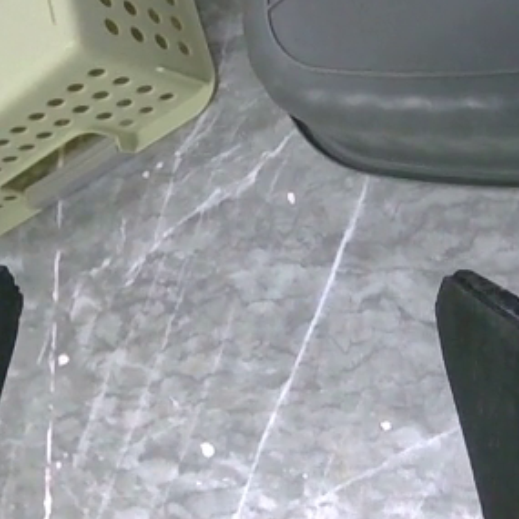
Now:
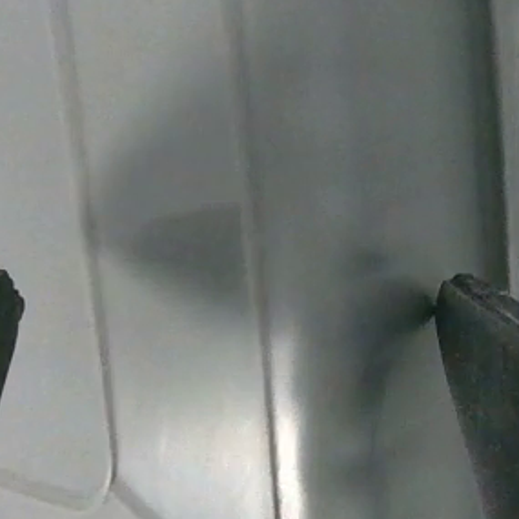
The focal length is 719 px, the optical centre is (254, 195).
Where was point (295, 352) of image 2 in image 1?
out of view
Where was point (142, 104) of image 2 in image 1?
out of view
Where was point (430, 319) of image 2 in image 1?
moved
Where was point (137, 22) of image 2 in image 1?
out of view
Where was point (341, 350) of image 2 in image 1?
out of view
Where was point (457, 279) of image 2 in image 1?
on the gripper
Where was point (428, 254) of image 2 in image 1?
out of view
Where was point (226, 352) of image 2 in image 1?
out of view
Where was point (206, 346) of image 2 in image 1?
out of view
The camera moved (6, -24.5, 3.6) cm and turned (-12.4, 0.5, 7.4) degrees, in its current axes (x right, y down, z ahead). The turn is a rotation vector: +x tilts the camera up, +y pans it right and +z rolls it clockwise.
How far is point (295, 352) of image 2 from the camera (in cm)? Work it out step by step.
In image 1: out of view, so can't triangulate
Depth ≈ 14.0 cm
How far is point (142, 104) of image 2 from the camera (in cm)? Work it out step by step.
In image 1: out of view, so can't triangulate
Depth ≈ 15.4 cm
